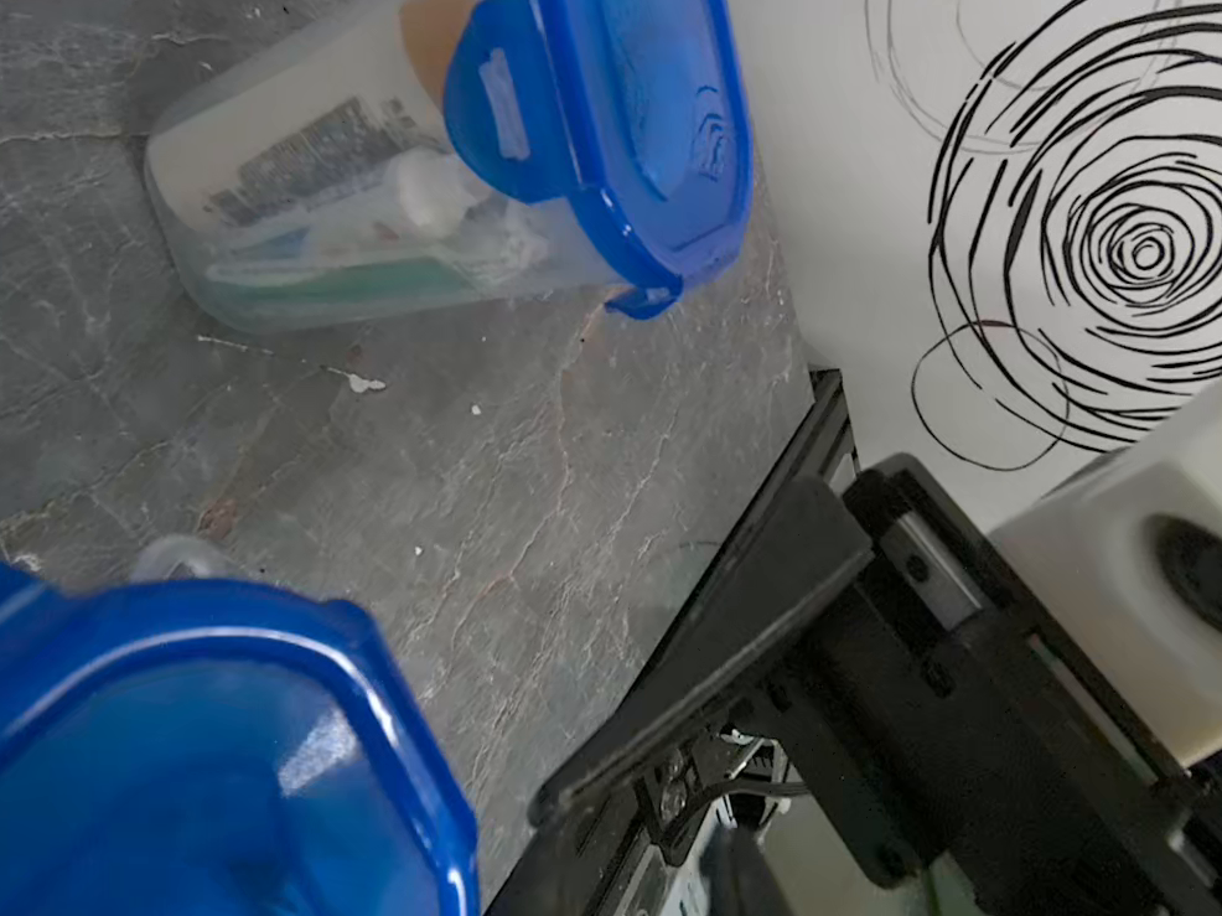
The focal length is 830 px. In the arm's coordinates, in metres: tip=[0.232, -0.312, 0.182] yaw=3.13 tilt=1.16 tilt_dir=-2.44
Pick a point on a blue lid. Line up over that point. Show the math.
Blue lid: pixel (590, 79)
Where the gripper would land: (466, 815)
Gap right in the picture ≈ 0.027 m
Gap up in the picture ≈ 0.108 m
Picture right, in the arm's axes = (cos(yaw), sin(yaw)) = (cos(3.13), sin(3.13)) = (-1.000, 0.012)
Picture up, in the arm's axes = (-sin(yaw), cos(yaw)) = (-0.012, -1.000)
Move = gap right × picture right + gap up × picture up = 0.027 × (-1.000, 0.012) + 0.108 × (-0.012, -1.000) = (-0.028, -0.108) m
New position = tip + move = (0.232, -0.312) + (-0.028, -0.108) = (0.204, -0.420) m
Distance to move = √((-0.028)² + (-0.108)²) = 0.112 m
Lined up before moving (within 0.02 m)? 0.112 ≥ 0.02, so no
